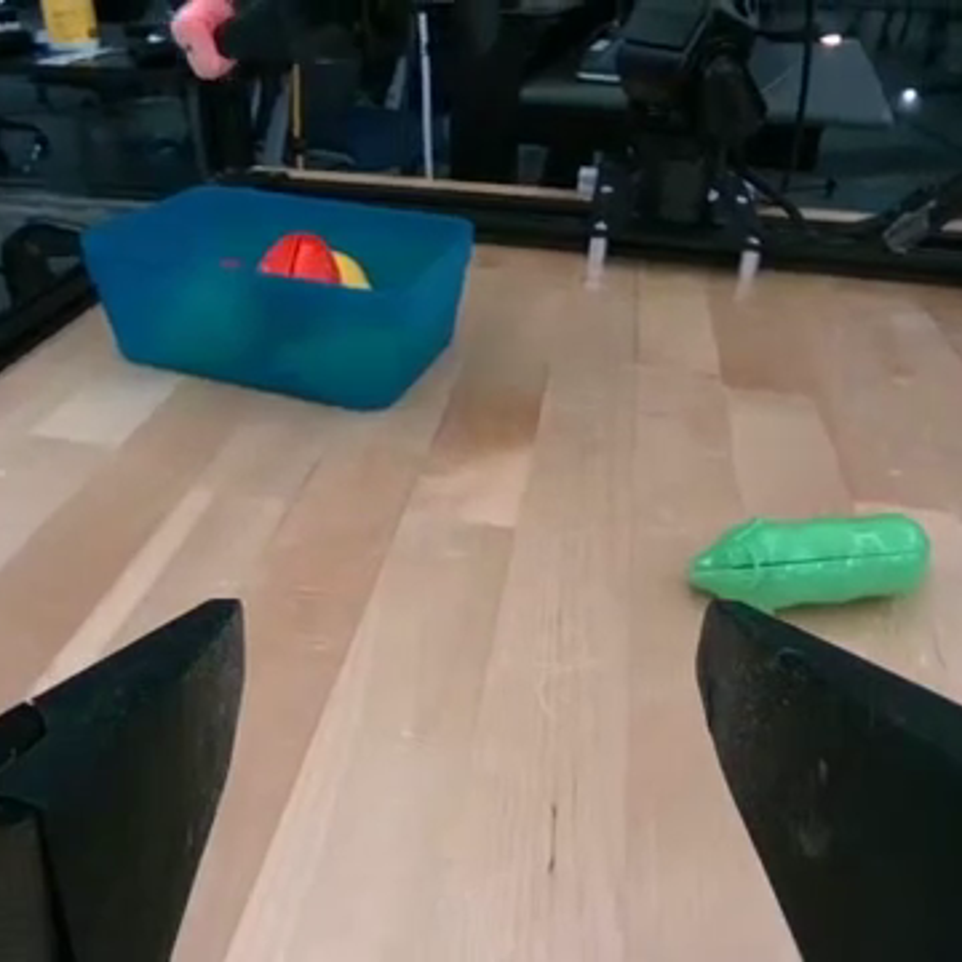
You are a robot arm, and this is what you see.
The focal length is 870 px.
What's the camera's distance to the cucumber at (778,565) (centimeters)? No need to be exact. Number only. 30
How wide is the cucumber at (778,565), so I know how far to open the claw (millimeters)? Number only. 29
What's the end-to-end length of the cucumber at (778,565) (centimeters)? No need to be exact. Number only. 8
